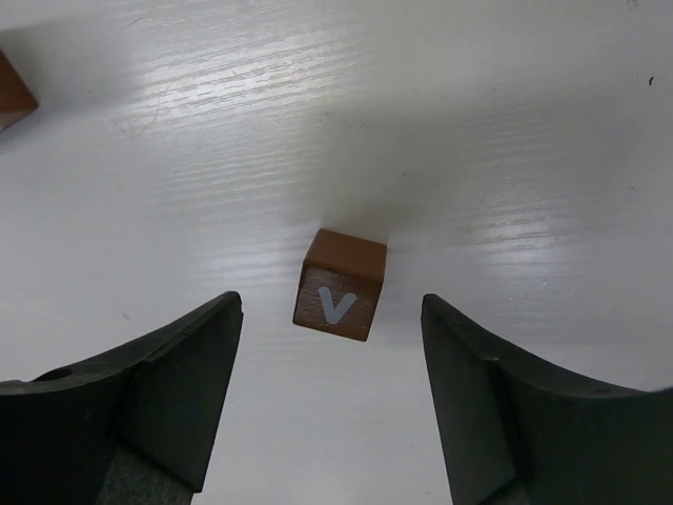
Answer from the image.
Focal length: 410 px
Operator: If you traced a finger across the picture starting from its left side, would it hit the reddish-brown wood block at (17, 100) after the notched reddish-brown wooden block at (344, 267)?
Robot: no
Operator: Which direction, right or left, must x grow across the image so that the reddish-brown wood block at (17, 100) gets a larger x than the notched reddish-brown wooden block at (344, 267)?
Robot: left
